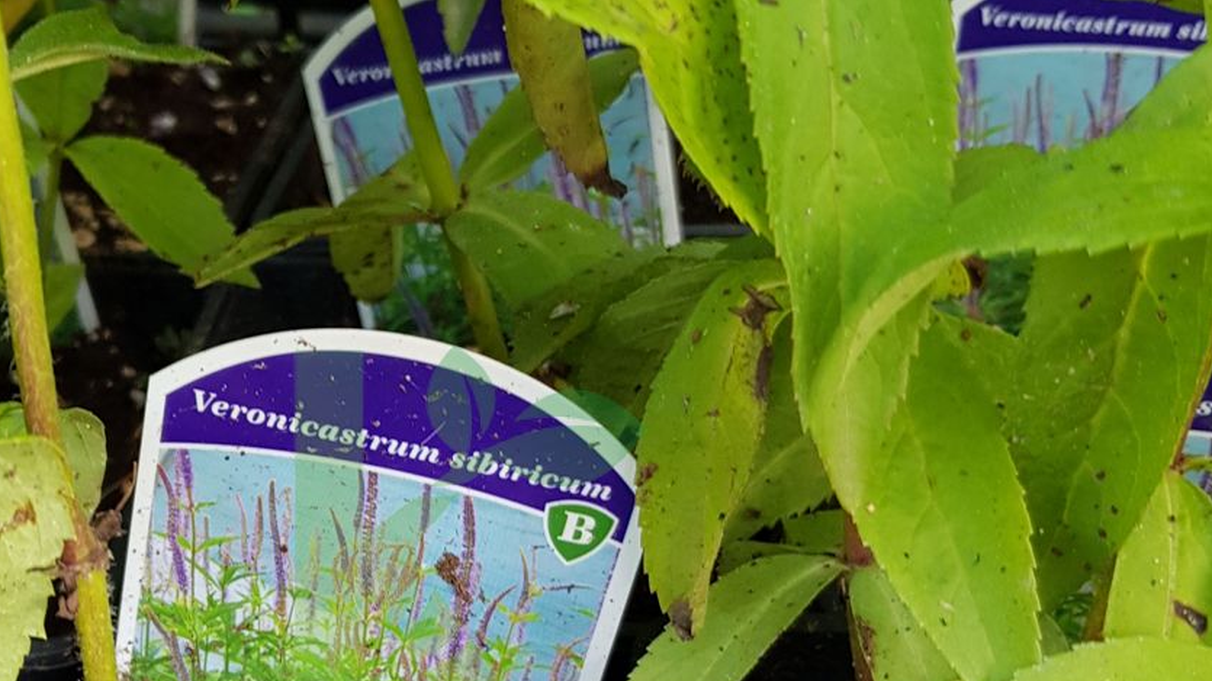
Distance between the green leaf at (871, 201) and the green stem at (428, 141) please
12.7 cm
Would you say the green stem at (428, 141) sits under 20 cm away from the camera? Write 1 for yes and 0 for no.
0
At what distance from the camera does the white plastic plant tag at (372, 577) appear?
35.5 cm
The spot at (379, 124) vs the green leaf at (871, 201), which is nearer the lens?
The green leaf at (871, 201)
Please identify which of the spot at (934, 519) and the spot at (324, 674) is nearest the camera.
The spot at (934, 519)
